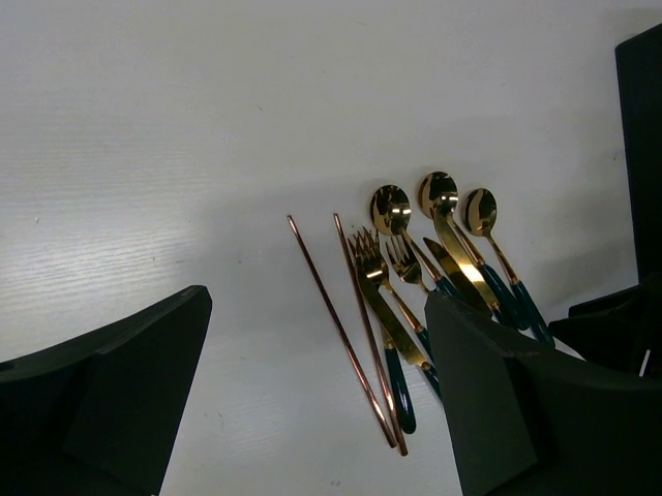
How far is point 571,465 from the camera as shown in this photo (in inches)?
2.52

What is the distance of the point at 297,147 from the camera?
0.339 m

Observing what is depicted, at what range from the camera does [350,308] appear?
354mm

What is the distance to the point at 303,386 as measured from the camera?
345mm

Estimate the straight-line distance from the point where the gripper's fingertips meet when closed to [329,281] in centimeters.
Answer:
20.0

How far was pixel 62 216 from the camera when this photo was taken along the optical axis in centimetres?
29.3

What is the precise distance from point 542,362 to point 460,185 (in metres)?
0.323

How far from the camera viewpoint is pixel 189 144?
31.6 cm

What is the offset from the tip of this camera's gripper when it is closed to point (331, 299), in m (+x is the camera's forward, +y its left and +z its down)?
(0.200, -0.006, 0.024)

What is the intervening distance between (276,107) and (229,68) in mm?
47

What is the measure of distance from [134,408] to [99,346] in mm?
19

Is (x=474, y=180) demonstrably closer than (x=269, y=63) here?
No

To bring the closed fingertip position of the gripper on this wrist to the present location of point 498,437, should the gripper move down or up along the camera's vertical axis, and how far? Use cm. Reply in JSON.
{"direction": "down", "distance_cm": 2.3}

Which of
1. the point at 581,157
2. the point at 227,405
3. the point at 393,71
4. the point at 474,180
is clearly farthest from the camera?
the point at 581,157

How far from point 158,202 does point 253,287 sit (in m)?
0.099

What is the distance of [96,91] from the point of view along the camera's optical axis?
0.297 metres

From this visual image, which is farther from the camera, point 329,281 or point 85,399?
point 329,281

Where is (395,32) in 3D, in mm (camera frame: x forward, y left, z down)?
(361, -58, -196)

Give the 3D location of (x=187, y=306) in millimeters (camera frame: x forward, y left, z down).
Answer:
(130, 46, 18)

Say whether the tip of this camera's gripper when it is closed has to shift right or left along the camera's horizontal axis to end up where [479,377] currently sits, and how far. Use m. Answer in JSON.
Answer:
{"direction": "right", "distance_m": 0.042}

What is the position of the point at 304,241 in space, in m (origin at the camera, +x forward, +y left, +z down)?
(0.342, 0.022, -0.009)

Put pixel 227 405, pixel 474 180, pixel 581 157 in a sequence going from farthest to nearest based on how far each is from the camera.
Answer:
pixel 581 157
pixel 474 180
pixel 227 405

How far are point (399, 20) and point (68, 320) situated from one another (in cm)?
36.9

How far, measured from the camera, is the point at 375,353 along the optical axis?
1.181ft

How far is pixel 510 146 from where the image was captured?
1.302 ft

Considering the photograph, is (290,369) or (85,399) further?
(290,369)

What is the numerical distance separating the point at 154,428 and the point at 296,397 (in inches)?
9.81
